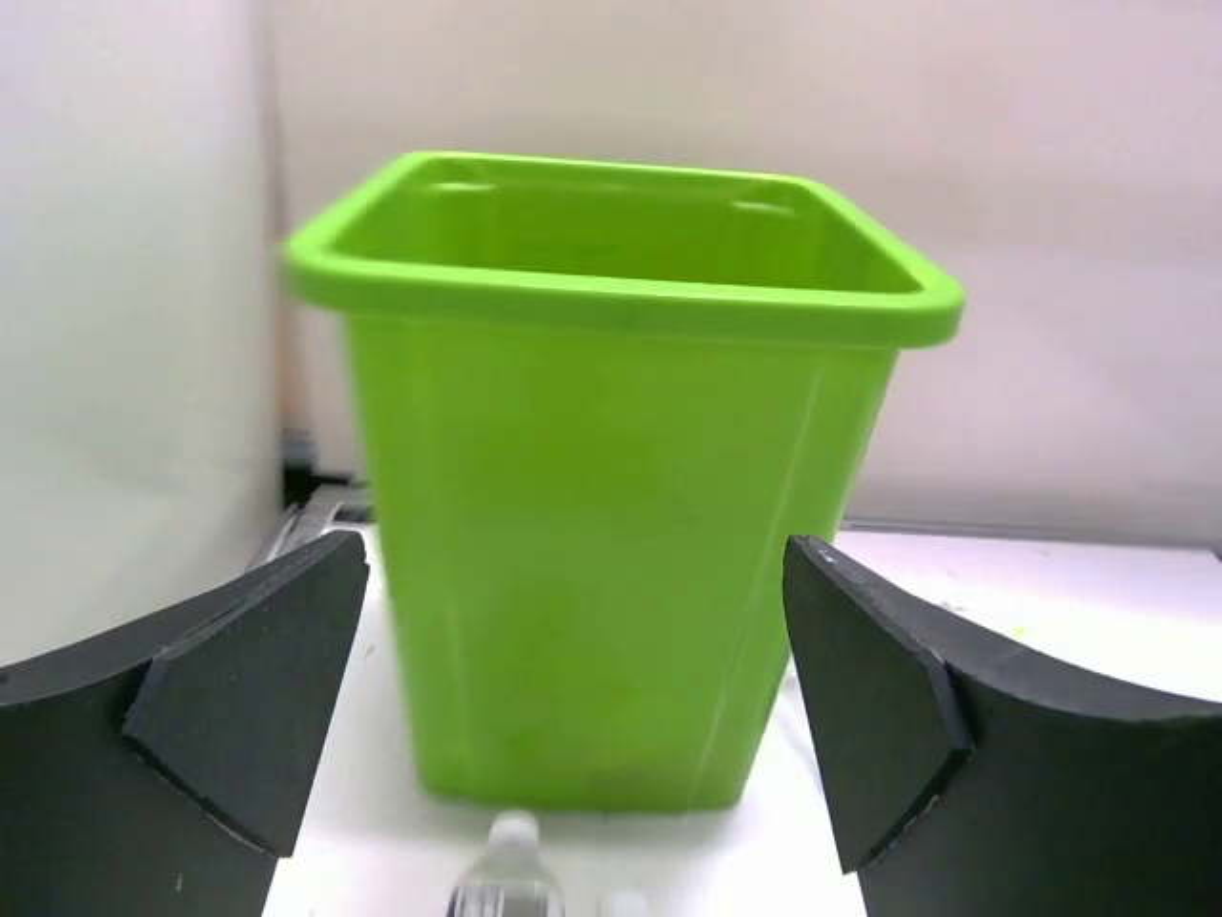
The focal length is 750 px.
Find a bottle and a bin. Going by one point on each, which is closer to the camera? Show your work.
Bottle: at (506, 883), depth ≈ 39.7 cm
Bin: at (621, 367), depth ≈ 31.6 cm
Comparison: 31.6 < 39.7
Answer: bin
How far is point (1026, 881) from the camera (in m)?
0.068
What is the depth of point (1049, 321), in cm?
74.2
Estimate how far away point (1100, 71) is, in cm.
62.6
